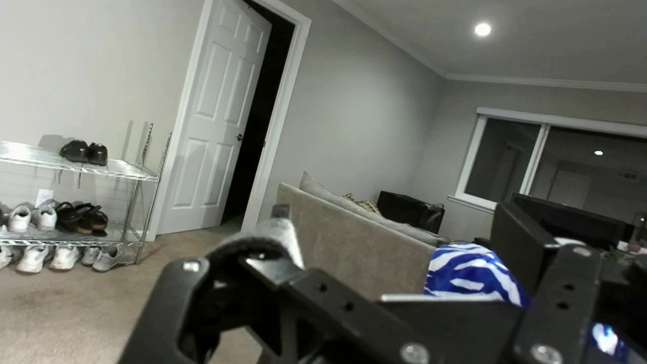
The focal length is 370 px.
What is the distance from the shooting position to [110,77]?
236.3cm

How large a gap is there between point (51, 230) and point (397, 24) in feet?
10.766

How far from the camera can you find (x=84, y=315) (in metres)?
1.837

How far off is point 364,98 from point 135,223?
249.5 centimetres

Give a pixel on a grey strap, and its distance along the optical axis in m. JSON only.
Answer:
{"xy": [288, 236], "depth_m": 0.131}

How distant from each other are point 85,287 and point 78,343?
55.1cm

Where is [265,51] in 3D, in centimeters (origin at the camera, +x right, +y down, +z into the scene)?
(-55.3, -120.8, 341.1)

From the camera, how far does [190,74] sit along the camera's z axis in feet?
8.909

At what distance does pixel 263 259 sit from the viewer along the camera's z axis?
0.369ft

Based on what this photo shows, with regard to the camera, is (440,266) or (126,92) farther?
(126,92)

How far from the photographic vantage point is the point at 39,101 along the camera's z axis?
214.3 centimetres

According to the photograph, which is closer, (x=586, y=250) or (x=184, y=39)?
(x=586, y=250)

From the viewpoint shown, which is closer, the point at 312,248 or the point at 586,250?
the point at 586,250

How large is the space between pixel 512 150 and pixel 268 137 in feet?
9.513

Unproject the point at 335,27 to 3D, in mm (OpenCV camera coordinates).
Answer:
(95, -1462, 3484)

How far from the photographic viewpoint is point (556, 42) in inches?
122.74

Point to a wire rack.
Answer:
(30, 151)

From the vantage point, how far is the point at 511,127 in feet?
14.367

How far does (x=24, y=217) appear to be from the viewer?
88.88 inches
